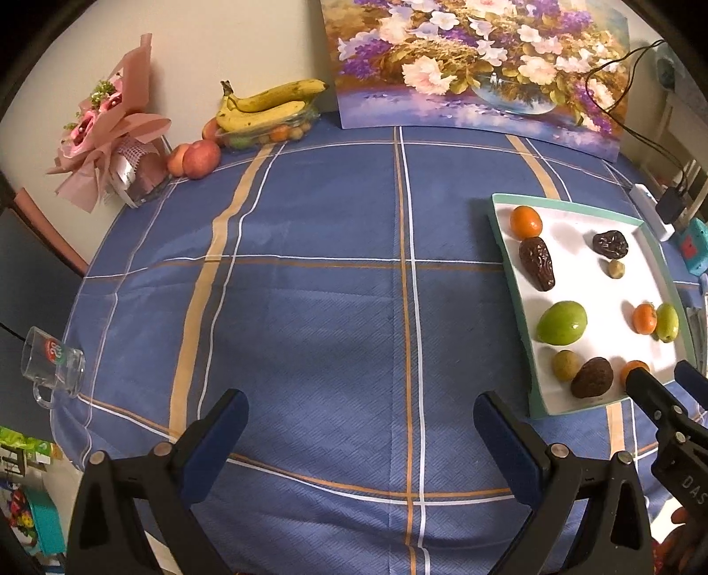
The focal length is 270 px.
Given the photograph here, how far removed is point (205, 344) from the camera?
9.59 inches

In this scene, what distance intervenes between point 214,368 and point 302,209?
0.20 m

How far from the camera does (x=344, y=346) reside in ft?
0.75

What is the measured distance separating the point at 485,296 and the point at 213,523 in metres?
0.33

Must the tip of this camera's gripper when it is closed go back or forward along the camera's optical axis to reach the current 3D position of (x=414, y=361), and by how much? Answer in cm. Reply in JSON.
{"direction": "forward", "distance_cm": 8.4}

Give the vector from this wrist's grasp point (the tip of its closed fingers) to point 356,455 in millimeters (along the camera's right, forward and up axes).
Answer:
(-1, 56, -75)

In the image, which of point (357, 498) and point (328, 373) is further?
point (328, 373)

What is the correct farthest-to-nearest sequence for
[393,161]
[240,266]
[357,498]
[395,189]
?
[393,161] → [395,189] → [240,266] → [357,498]

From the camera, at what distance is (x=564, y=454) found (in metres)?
0.06

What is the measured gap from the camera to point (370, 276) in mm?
254

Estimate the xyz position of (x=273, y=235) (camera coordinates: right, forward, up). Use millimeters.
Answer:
(-97, 293, 86)

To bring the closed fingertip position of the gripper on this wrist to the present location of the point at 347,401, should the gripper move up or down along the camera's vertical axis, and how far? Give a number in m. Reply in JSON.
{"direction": "down", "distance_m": 0.036}

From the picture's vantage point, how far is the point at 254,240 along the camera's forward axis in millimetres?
294

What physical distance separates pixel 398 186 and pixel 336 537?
0.36 metres

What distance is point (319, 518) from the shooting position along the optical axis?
0.16 metres

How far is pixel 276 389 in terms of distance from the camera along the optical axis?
21.7cm

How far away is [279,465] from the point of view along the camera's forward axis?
187 mm

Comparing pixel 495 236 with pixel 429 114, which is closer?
pixel 495 236

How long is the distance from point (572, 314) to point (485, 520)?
0.589ft

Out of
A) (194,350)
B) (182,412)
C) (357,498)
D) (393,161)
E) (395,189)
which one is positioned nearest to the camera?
(357,498)

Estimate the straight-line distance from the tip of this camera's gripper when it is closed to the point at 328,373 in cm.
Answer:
9.3

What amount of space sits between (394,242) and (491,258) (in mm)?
101

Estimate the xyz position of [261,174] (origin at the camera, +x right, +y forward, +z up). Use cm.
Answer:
(-14.6, 35.6, 20.7)

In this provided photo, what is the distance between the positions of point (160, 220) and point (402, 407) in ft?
1.54

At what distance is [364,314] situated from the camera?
0.24m

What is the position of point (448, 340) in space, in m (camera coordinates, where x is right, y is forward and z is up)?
(0.076, 0.219, -0.024)

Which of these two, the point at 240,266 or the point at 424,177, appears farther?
the point at 424,177
